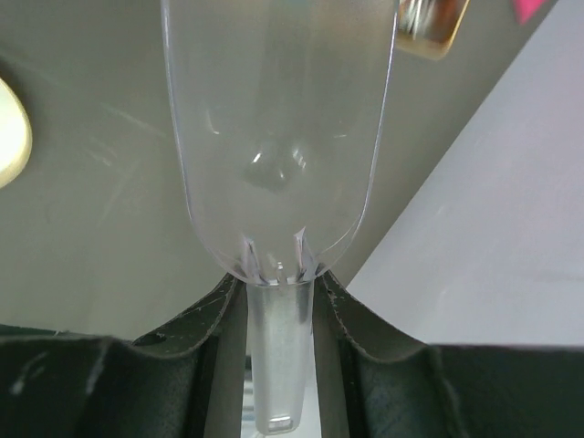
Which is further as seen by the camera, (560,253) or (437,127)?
(437,127)

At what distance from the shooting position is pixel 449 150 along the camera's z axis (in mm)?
386

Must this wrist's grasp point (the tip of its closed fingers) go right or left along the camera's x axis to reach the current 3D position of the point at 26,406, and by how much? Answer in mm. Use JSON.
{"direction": "left", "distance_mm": 19}

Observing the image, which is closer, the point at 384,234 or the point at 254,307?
the point at 254,307

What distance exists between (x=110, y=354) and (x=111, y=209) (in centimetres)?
24.6

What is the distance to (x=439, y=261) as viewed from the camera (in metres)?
0.379

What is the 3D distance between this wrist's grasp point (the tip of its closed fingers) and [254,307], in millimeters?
25

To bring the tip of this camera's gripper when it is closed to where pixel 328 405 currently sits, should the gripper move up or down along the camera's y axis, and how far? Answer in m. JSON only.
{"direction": "down", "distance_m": 0.022}

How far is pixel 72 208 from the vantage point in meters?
0.242

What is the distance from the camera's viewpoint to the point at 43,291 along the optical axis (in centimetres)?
26.1

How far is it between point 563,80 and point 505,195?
12.3cm

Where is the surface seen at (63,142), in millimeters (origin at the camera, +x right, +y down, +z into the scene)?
(-142, -49, 220)

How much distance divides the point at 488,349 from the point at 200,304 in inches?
3.08

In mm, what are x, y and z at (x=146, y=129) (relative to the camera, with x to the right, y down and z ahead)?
(-97, -62, 238)

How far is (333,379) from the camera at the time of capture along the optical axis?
0.072 metres

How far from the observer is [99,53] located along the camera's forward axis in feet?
0.675

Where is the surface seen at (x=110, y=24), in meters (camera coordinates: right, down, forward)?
(-0.103, -0.113, 0.202)

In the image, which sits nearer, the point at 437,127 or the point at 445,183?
the point at 437,127

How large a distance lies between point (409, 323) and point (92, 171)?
1.082ft

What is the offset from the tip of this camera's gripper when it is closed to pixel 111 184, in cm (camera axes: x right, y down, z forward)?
(-12.1, -4.6, 9.7)

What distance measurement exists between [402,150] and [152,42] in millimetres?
242

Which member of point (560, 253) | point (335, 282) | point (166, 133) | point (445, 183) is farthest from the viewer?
point (445, 183)

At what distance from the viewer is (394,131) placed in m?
0.337

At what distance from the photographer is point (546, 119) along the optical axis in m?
0.344

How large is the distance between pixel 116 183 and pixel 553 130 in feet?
1.268

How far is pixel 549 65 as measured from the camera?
0.358 m

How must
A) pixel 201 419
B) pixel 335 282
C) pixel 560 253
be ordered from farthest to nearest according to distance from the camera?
pixel 560 253 > pixel 335 282 > pixel 201 419
